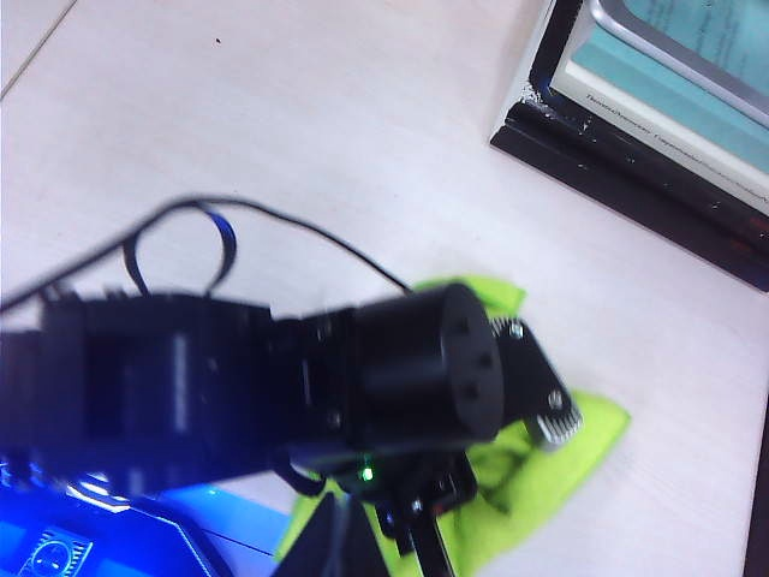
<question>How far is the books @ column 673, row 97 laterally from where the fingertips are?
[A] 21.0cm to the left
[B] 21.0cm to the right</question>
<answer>[B] 21.0cm to the right</answer>
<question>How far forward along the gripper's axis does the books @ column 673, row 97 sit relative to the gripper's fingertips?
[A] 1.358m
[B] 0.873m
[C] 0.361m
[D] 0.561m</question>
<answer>[C] 0.361m</answer>
